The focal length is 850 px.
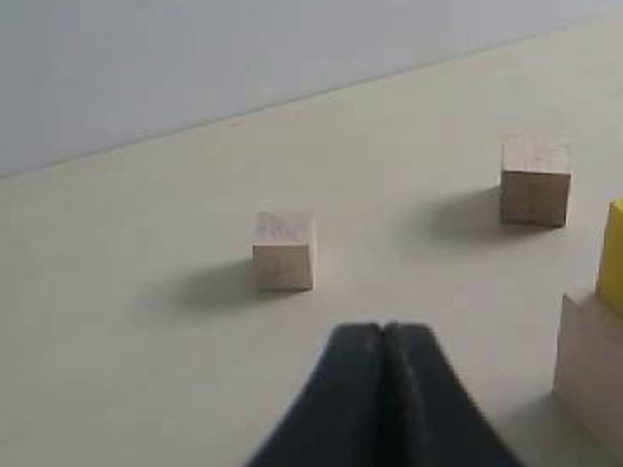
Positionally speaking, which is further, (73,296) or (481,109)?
(481,109)

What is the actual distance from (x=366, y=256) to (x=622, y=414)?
22.4 cm

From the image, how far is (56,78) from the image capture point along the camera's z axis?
0.704m

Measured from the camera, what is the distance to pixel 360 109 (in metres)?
0.782

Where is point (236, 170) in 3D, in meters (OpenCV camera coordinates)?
(-0.063, -0.053, 0.721)

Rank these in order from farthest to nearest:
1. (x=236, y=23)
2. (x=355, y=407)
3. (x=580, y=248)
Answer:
(x=236, y=23), (x=580, y=248), (x=355, y=407)

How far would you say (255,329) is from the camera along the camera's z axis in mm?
573

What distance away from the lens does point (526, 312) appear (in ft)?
1.843

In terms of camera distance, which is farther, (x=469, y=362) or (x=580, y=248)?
(x=580, y=248)

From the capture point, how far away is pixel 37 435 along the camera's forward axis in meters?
0.522

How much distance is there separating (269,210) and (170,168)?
0.111m

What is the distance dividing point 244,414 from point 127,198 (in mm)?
251

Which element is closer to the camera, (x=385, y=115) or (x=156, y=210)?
(x=156, y=210)

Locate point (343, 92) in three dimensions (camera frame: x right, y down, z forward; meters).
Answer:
(0.030, -0.135, 0.810)

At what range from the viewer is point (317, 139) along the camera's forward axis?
2.454ft

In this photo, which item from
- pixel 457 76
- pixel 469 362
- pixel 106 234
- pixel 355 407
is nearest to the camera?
pixel 355 407

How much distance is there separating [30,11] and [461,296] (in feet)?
1.285

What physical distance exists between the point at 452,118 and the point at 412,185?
0.110 meters

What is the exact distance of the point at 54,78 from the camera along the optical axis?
703 mm

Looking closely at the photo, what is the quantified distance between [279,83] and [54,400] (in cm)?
36.4

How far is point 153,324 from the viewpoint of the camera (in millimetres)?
584

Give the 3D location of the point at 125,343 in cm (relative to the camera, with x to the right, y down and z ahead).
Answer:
(-11.9, 7.0, 57.4)

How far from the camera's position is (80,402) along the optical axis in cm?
53.8
